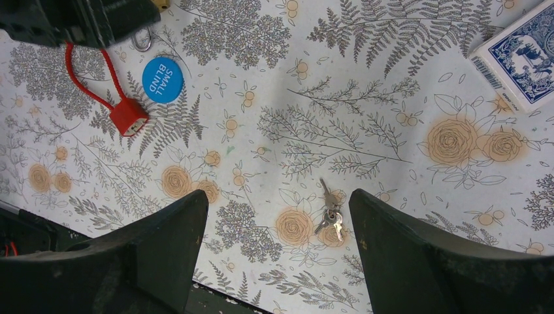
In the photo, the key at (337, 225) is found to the right of the gripper.
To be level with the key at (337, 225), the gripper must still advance 5.3 centimeters.
